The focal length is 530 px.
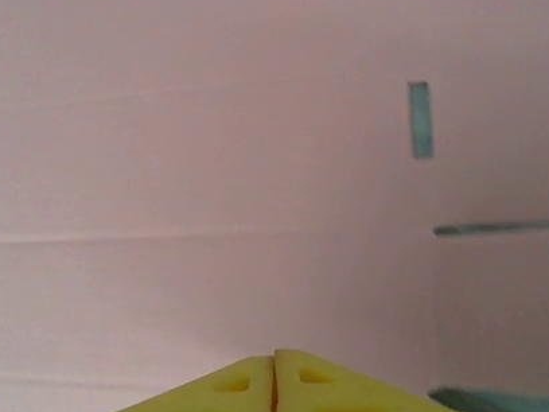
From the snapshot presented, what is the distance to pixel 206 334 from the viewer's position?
0.149 meters

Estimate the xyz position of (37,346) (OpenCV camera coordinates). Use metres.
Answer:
(-0.073, 0.043, 0.163)

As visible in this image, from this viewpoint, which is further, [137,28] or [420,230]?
[137,28]

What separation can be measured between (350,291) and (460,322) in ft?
0.093

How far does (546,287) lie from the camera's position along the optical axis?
12.8 cm

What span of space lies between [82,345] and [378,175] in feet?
0.329

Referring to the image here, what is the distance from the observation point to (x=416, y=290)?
13.6 centimetres

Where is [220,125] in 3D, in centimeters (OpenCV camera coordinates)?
(-1.6, -2.3, 15.0)

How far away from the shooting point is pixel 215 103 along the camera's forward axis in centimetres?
15.1

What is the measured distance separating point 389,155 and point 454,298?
4.0 cm

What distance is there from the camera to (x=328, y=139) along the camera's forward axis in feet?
0.467

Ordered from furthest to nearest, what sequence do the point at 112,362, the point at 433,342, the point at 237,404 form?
the point at 112,362 > the point at 433,342 > the point at 237,404

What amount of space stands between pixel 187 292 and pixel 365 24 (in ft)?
0.294

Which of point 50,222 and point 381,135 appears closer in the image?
point 381,135

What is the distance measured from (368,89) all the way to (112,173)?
79mm

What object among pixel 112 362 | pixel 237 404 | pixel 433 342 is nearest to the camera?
pixel 237 404

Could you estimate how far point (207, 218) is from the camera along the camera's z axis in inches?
5.91

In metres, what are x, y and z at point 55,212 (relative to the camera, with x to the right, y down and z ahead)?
(-0.068, 0.002, 0.163)

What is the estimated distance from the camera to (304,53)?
14.5cm

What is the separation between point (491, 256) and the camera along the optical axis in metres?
0.131

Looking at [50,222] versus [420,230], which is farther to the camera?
[50,222]

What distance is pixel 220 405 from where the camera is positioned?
0.241 feet

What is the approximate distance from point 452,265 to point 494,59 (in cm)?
5.4
